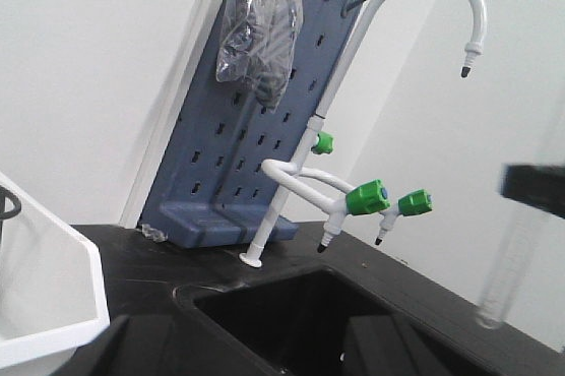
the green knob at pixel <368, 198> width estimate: 5.4 centimeters
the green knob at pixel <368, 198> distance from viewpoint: 65.1 centimeters
